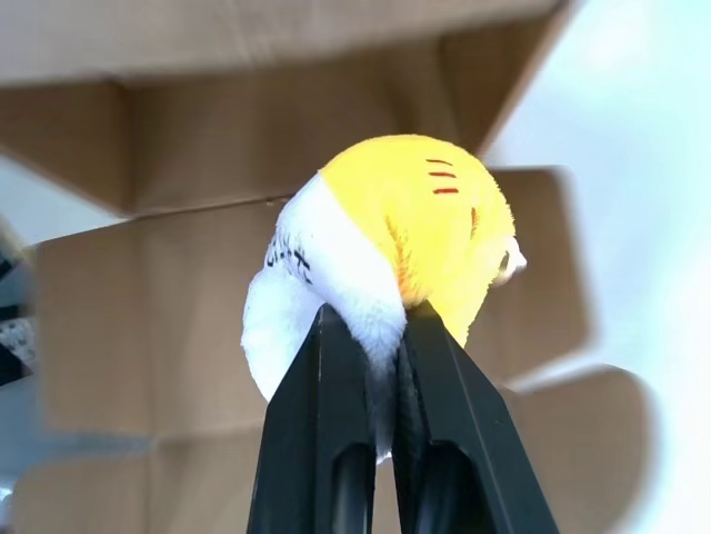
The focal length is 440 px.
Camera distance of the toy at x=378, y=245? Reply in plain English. 8.0 cm.
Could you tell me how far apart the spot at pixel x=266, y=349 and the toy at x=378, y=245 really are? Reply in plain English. Around 4.3 cm, point to point.
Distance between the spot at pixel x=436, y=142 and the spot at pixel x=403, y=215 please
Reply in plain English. roughly 2.4 cm
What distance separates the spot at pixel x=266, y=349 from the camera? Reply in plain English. 10.4 cm from the camera.
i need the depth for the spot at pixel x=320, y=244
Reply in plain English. Roughly 8.0 cm.
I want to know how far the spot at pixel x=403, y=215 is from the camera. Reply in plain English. Looks like 8.3 cm.
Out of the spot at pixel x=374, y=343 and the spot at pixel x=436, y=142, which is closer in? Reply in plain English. The spot at pixel x=374, y=343.
